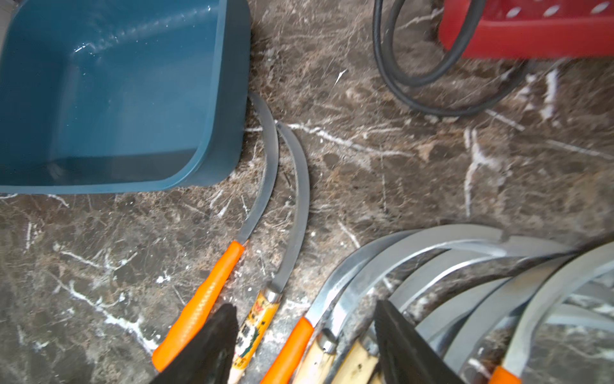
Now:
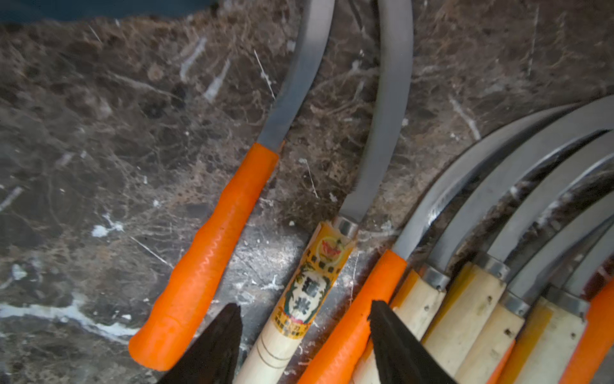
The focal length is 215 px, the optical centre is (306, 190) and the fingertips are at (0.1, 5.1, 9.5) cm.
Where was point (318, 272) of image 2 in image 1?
[251, 321]
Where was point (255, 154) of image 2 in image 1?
[231, 246]
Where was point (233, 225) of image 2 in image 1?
[215, 285]
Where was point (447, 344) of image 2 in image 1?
out of view
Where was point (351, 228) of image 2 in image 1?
[273, 295]
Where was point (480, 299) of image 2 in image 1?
[353, 365]
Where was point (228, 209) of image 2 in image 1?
[214, 275]
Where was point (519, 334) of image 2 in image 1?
out of view
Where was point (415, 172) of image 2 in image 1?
[321, 264]
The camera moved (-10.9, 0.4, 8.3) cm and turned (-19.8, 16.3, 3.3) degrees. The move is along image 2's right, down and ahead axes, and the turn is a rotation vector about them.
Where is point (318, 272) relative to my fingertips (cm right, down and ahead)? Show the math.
Same point in image 1: (251, 321)
Lens distortion: small
Corrected for the turn = (251, 321) rotated by (19.8, -16.3, -3.3) degrees = (198, 246)
Parallax in x = 198 - 318 = -120 px
Pixels from centre = 198 - 306 = -108 px
Depth = (focal length * move right - pixels from centre * move ahead) / parallax = (215 * (-10.9) - (-108) * 8.3) / (-120) = (-2343.5 - (-896.4)) / (-120) = -1447.1 / (-120) = 12.1 cm
Right of the camera: about 0.7 cm
Down from the camera: about 4.2 cm
From the fingertips = (right, down, depth) - fingertips = (0.7, 4.2, 12.1) - (0.1, 5.1, 9.5) = (0.6, -0.9, 2.6) cm
Between the fingers? no
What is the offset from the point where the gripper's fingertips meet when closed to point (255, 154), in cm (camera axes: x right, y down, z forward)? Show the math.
Same point in image 1: (231, 246)
Lens distortion: small
Corrected for the turn = (231, 246) rotated by (19.8, -16.3, -3.3) degrees = (158, 179)
Parallax in x = 158 - 255 = -97 px
Pixels from centre = 158 - 306 = -148 px
Depth = (focal length * move right - pixels from centre * move ahead) / parallax = (215 * (-10.9) - (-148) * 8.3) / (-97) = (-2343.5 - (-1228.4)) / (-97) = -1115.1 / (-97) = 11.5 cm
Right of the camera = (x - centre x) * depth / focal length = (255 - 306) * 11.5 / 215 = -2.7 cm
Down from the camera = (y - centre y) * depth / focal length = (154 - 190) * 11.5 / 215 = -1.9 cm
From the fingertips = (right, down, depth) - fingertips = (-2.7, -1.9, 11.5) - (0.1, 5.1, 9.5) = (-2.8, -7.0, 2.0) cm
Between the fingers? no
